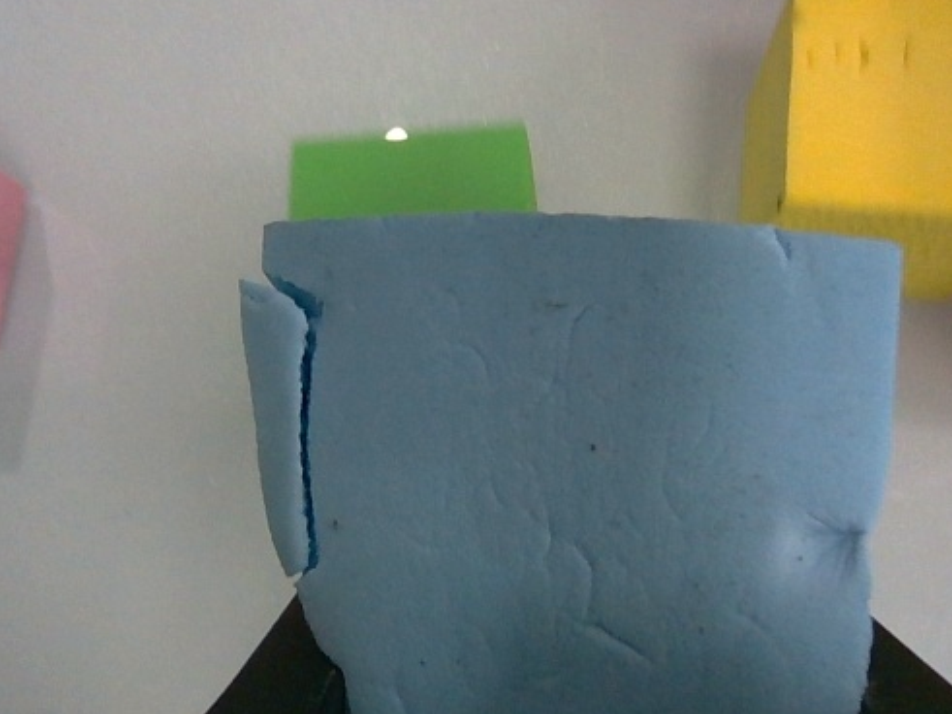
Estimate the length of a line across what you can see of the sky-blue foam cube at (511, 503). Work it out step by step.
Actual span ≈ 5.6 cm
Endpoints: (264, 503), (879, 503)
Apparent span = 879 - 264 = 615 px
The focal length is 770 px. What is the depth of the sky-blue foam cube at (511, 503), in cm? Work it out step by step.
Distance from the camera = focal length * actual span / apparent span = 770 * 5.6 / 615 = 7.0 cm
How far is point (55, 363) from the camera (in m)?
0.270
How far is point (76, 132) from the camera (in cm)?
29.0
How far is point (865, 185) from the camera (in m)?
0.179
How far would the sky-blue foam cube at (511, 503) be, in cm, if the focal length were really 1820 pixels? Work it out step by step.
Distance from the camera = focal length * actual span / apparent span = 1820 * 5.6 / 615 = 16.6 cm
